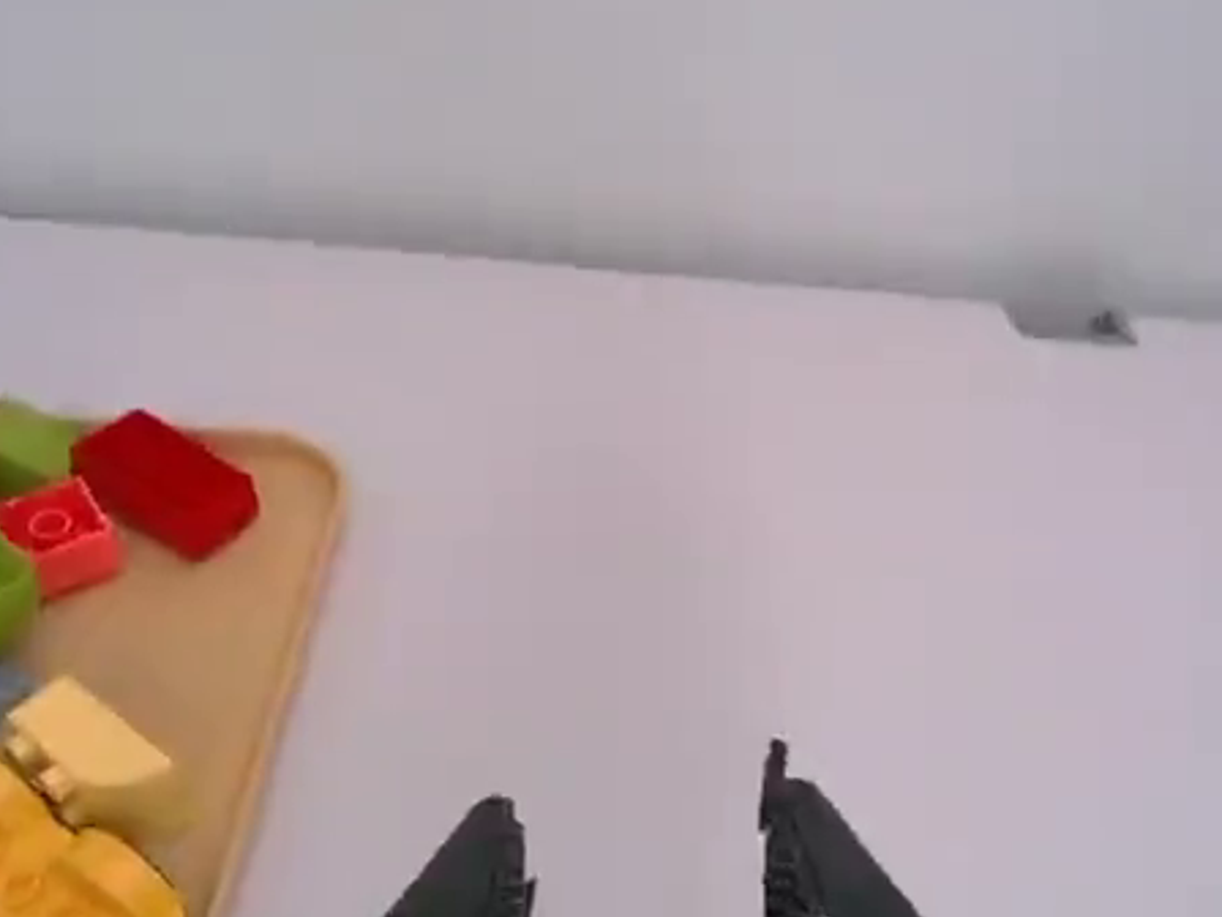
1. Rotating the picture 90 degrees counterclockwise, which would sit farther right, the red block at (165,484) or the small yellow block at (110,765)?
the small yellow block
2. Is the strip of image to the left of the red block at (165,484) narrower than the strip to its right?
yes
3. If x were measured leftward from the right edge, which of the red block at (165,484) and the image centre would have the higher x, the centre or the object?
the object
